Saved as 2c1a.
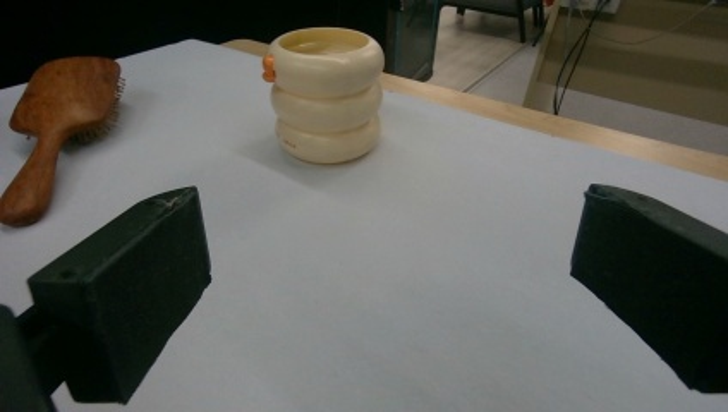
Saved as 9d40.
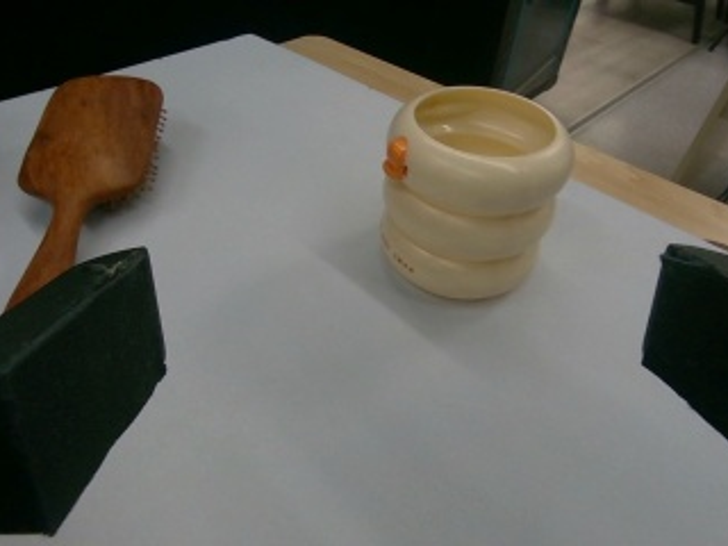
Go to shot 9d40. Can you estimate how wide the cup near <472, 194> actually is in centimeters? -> Around 10.1 centimetres.
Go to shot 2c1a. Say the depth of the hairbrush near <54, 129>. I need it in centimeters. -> Around 33.4 centimetres.
